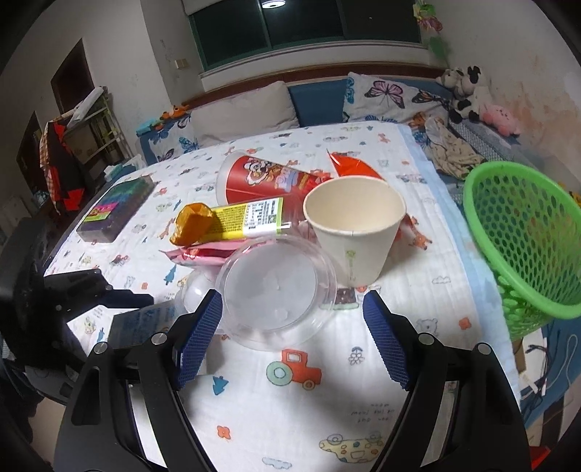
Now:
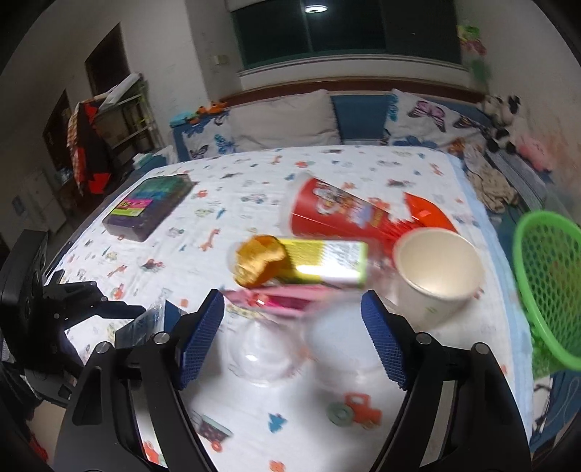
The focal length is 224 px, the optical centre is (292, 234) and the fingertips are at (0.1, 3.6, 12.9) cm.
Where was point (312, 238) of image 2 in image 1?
[239, 204]
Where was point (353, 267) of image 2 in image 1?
[271, 219]
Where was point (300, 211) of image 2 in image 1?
[233, 186]
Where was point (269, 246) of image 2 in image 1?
[200, 211]
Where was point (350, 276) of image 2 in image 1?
[269, 229]
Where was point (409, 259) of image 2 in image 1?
[321, 204]
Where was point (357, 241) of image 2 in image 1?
[276, 198]
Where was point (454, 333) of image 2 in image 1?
[398, 285]
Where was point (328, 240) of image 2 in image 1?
[251, 202]
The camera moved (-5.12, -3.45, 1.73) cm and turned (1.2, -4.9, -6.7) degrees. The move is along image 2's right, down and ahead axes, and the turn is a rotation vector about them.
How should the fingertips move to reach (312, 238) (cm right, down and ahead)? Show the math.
Same point in image 1: (239, 204)
Lens distortion: small
Without the rotation = (239, 204) rotated by (-1.2, 4.9, 6.7) degrees = (262, 204)
Shift in x = 262 - 312 = -50 px
Pixels from centre = 262 - 292 = -30 px
Depth = (focal length * move right - pixels from centre * move ahead) / shift = (224 * (-5.12) - (-30) * 1.73) / (-50) = (-1146.88 - (-51.9)) / (-50) = -1094.98 / (-50) = 21.9 cm
Right of the camera = (x - centre x) * depth / focal length = (312 - 292) * 21.9 / 224 = 2.0 cm
Down from the camera = (y - centre y) * depth / focal length = (238 - 234) * 21.9 / 224 = 0.4 cm
From the fingertips = (right, down, depth) - fingertips = (2.0, 0.4, 21.9) - (0.1, 3.6, 12.9) = (1.9, -3.2, 9.0) cm
Between the fingers? no
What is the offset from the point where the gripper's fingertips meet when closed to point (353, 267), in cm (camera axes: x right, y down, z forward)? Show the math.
Same point in image 1: (271, 219)
Lens distortion: small
Without the rotation = (271, 219) rotated by (-1.2, 4.9, 6.7) degrees = (292, 223)
Shift in x = 292 - 353 = -61 px
Pixels from centre = 292 - 292 = 0 px
Depth = (focal length * move right - pixels from centre * move ahead) / shift = (224 * (-5.12) - 0 * 1.73) / (-61) = (-1146.88 - 0) / (-61) = -1146.88 / (-61) = 18.8 cm
Right of the camera ≈ 5.3 cm
Down from the camera ≈ 2.8 cm
From the fingertips = (right, down, depth) - fingertips = (5.3, 2.8, 18.8) - (0.1, 3.6, 12.9) = (5.2, -0.8, 5.9) cm
Between the fingers? no
